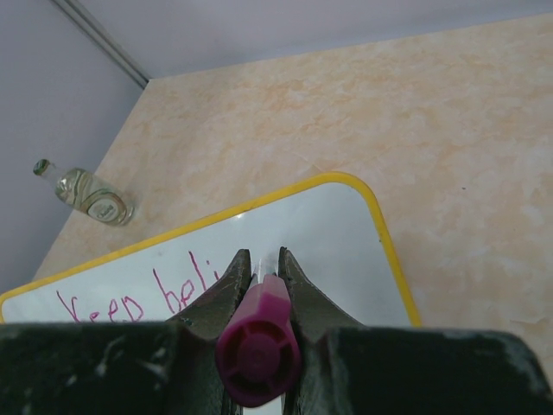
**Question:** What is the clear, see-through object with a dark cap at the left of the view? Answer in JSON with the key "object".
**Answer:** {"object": "glass bottle"}

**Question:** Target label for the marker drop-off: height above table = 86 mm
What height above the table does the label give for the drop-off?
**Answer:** 86 mm

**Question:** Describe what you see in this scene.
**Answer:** A dark gripper is holding a pink, round-ended object above a white board with a yellow border, which has pinkish-red handwriting on it. The board lies on a beige, marbled surface. A clear glass bottle lies or stands to the left, near a pale grey wall.

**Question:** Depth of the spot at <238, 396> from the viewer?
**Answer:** Approx. 6.4 cm

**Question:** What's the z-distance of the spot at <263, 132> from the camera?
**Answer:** Approx. 56.6 cm

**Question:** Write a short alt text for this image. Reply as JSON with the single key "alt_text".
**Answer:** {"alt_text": "A robot gripper holds a pink marker over a yellow-edged whiteboard with handwriting on it, with a glass bottle nearby."}

